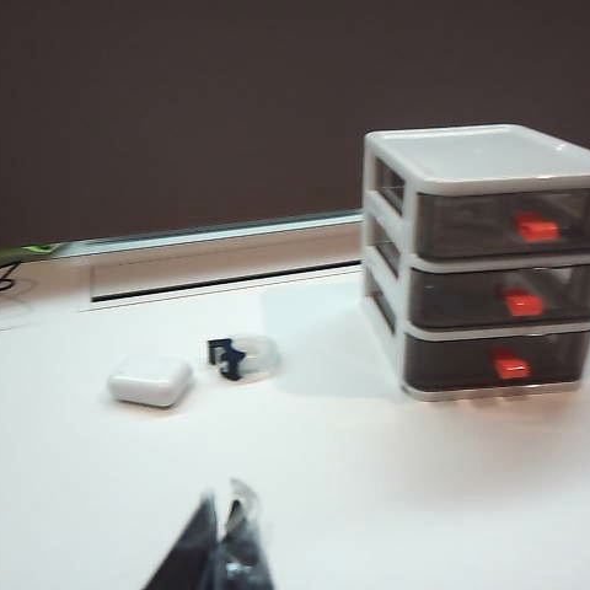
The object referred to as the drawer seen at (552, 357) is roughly 119 mm long.
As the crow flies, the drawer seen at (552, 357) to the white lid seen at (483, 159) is 141 mm.
